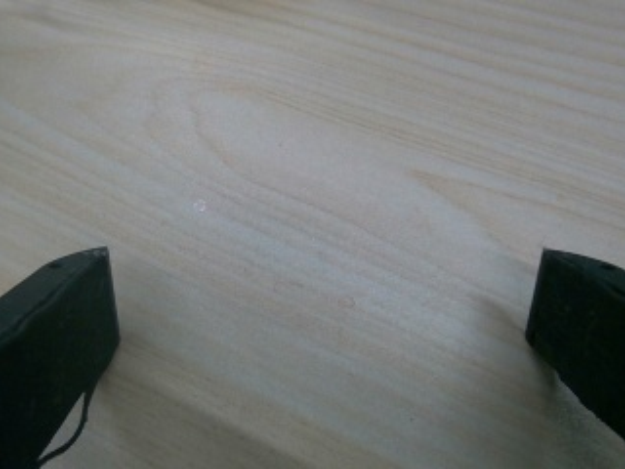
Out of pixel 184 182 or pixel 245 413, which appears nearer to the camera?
pixel 245 413

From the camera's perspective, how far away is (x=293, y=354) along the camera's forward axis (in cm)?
9.4

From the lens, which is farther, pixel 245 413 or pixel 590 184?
pixel 590 184

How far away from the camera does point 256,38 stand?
0.140 metres

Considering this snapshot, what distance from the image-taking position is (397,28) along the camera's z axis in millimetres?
146

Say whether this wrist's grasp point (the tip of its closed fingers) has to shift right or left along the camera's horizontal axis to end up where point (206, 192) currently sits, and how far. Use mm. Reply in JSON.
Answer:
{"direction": "left", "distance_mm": 29}

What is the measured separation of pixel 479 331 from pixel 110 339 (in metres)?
0.080

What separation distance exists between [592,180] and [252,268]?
3.76 inches

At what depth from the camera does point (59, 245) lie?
0.336 ft

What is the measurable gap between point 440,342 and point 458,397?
1.2cm

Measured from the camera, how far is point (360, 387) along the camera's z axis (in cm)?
9.2

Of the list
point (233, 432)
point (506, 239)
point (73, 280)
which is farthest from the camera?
point (506, 239)

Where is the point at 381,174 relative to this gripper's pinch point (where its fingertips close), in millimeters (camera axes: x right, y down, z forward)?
(18, -23, 5)

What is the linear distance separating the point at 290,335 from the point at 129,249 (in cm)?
4.5

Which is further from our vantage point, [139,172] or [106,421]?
[139,172]

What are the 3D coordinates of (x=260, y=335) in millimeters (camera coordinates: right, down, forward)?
(-12, 23, 96)

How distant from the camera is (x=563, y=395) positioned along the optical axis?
3.72 inches

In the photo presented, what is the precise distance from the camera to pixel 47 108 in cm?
12.2

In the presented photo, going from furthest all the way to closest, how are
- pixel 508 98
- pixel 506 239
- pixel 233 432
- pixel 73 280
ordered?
1. pixel 508 98
2. pixel 506 239
3. pixel 233 432
4. pixel 73 280

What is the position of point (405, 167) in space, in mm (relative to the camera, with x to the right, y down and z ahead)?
(25, -19, 119)

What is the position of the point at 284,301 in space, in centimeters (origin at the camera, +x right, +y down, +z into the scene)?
(-0.7, 1.6, 10.0)

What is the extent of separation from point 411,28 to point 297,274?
98 mm

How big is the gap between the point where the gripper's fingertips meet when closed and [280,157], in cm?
3.0

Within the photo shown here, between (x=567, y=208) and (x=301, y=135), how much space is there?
0.242ft

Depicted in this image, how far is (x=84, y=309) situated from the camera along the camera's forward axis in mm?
69

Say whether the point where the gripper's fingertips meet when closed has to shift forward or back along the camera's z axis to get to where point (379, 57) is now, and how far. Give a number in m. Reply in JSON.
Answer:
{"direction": "forward", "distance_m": 0.026}

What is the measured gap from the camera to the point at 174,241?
10.5 centimetres
